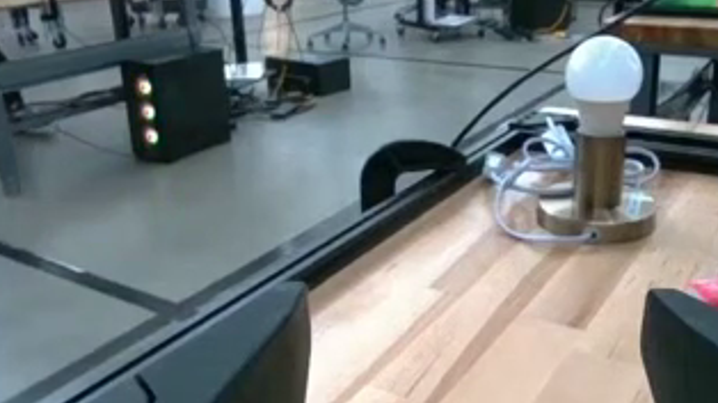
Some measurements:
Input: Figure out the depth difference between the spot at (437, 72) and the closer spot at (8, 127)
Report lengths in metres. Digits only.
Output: 1.62
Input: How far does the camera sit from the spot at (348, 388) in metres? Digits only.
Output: 0.42
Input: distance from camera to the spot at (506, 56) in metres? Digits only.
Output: 4.79
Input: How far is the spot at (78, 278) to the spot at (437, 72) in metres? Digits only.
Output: 2.85
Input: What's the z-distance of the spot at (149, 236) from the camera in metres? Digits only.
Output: 2.54
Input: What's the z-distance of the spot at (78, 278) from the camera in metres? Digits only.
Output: 2.27
